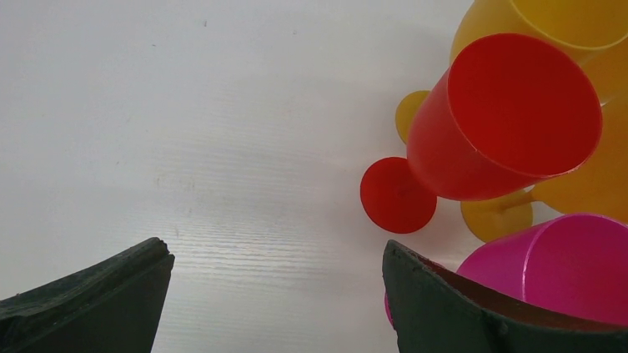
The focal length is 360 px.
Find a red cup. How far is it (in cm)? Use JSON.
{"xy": [508, 124], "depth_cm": 21.8}
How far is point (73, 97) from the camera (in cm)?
32.7
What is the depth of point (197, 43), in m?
0.36
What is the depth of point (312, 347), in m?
0.30
